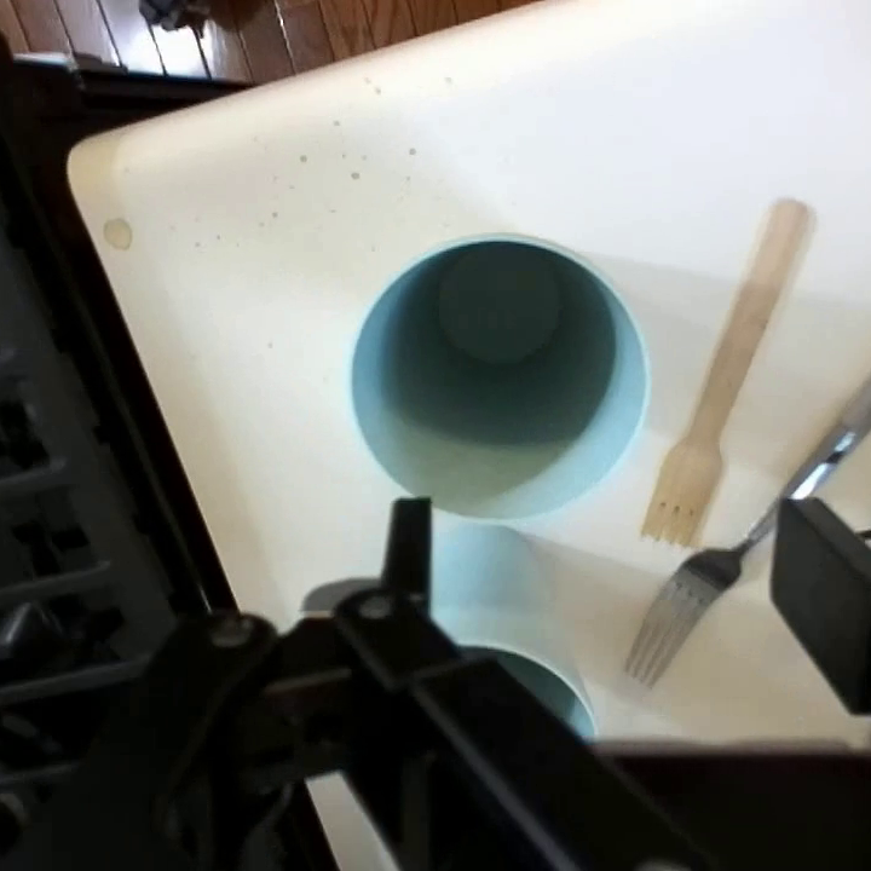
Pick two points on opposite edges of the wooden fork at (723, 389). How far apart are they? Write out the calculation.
Real size ≈ 15.7 cm
Endpoints: (664, 540), (797, 201)
Apparent size = √((797 − 664)² + (540 − 201)²) = 364 px
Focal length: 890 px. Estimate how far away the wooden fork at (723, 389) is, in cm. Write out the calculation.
Depth = focal length × real size / apparent size = 890 × 15.7 / 364 = 38.4 cm
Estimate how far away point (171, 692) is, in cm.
10.2
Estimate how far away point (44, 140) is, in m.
0.387
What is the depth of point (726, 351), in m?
0.377
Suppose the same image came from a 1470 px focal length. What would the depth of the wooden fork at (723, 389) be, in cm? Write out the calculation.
Depth = focal length × real size / apparent size = 1470 × 15.7 / 364 = 63.4 cm
